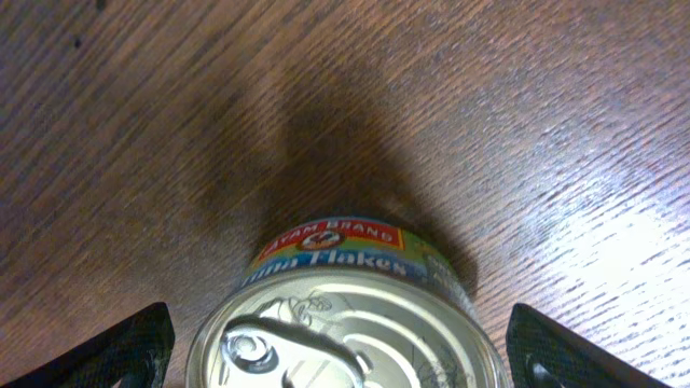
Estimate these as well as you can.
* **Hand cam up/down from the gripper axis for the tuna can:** Up.
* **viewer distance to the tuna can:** 7.3 centimeters.
